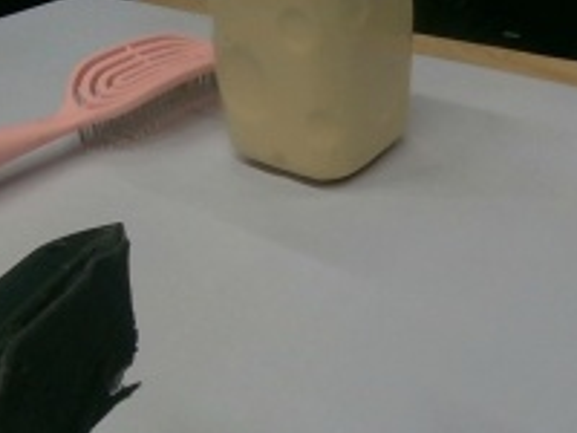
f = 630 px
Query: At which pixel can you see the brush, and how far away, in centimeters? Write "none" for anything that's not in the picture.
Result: (x=50, y=131), 36 centimeters
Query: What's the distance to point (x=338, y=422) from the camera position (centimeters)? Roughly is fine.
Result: about 20 centimeters
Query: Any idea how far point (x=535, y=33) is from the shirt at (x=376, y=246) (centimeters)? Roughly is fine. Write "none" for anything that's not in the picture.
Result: none
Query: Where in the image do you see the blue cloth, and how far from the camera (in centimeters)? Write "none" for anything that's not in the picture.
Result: none
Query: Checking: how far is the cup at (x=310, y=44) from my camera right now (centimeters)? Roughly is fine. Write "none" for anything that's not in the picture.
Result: about 28 centimeters
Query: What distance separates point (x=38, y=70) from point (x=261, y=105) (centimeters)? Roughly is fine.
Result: about 27 centimeters
